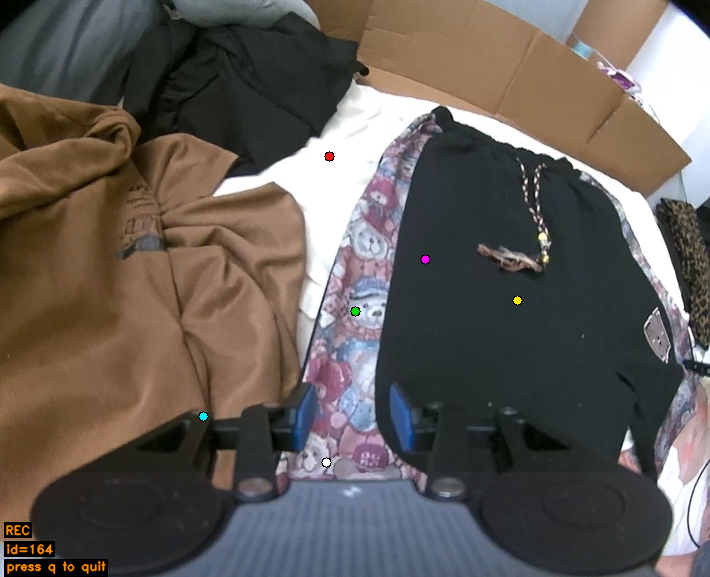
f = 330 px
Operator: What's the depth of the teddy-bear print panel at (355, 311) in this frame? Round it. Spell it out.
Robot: Twenty-five centimetres.
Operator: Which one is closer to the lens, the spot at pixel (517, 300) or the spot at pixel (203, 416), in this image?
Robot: The spot at pixel (203, 416).
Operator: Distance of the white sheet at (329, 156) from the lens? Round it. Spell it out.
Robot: Thirty centimetres.
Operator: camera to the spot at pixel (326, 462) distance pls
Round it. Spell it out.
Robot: Twenty centimetres.
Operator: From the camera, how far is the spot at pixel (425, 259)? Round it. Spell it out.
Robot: Twenty-eight centimetres.
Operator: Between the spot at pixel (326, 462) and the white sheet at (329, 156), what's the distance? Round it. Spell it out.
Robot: Twenty-eight centimetres.
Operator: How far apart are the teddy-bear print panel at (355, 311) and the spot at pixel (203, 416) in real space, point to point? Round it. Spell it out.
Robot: Seventeen centimetres.
